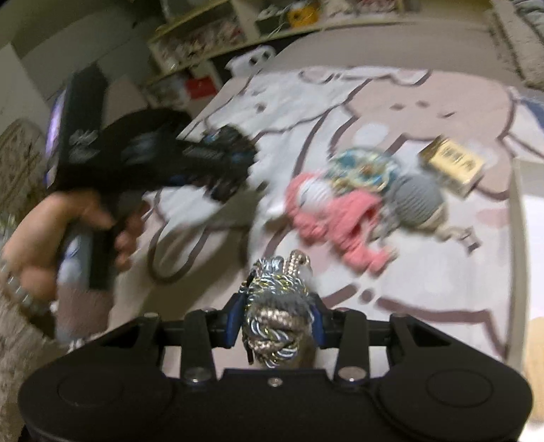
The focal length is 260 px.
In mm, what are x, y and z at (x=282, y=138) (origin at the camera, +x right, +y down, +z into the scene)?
(16, -134, 412)

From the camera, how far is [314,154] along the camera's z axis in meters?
0.357

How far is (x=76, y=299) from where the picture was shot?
5.48 inches

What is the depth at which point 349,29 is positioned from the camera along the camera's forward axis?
768mm

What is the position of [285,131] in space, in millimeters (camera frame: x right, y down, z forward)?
(21, -149, 423)

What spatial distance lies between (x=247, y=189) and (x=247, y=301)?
0.819ft

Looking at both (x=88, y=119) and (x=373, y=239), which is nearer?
(x=88, y=119)

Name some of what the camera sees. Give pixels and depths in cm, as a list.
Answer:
- pink crocheted doll [328, 214]: 24.4 cm
- blue floral pouch [363, 168]: 28.1 cm
- grey crocheted ball [418, 197]: 21.8 cm
- small yellow box [452, 164]: 24.3 cm

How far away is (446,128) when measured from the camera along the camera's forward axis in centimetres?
31.0

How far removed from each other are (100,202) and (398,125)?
384 millimetres

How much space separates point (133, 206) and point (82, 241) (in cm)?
4.9

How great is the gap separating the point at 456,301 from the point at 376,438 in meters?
0.202

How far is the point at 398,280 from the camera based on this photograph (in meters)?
0.215

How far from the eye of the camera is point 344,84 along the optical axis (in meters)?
0.471

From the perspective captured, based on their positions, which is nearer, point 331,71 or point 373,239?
point 373,239

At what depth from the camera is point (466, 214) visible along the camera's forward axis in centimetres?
22.7

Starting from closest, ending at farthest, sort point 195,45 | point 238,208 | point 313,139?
point 238,208 → point 313,139 → point 195,45

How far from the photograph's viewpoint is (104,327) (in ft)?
0.502
